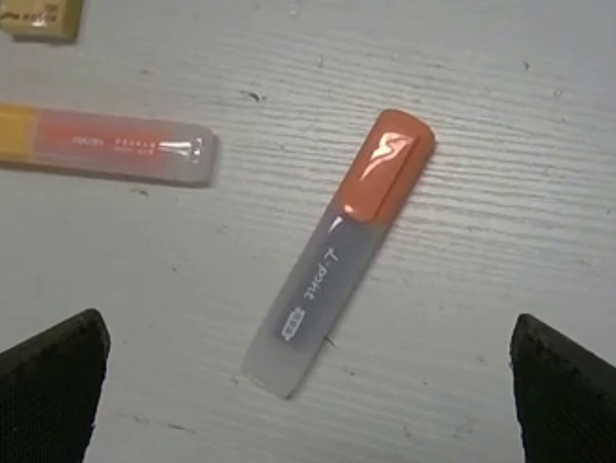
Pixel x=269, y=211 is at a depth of 29.5 centimeters.
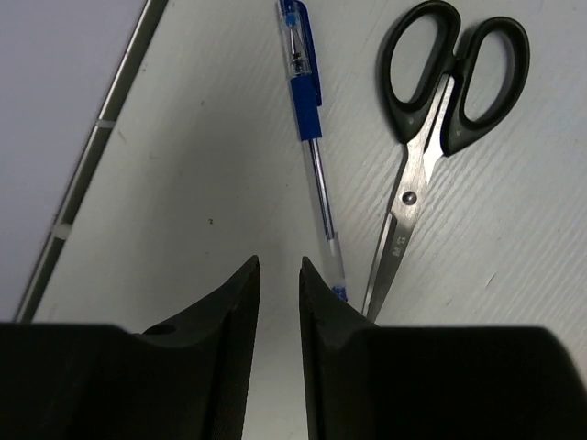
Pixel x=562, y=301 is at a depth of 18.1 centimeters.
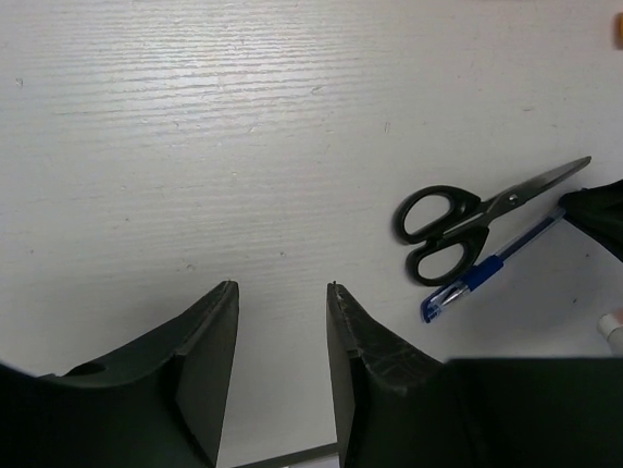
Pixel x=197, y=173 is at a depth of 23.3 centimeters.
